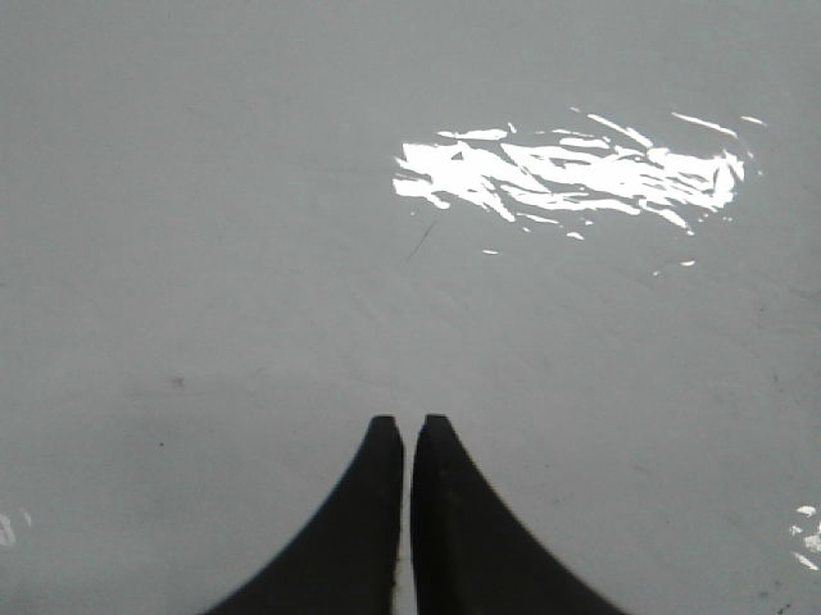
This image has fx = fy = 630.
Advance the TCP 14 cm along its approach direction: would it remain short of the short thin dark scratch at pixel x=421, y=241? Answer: No
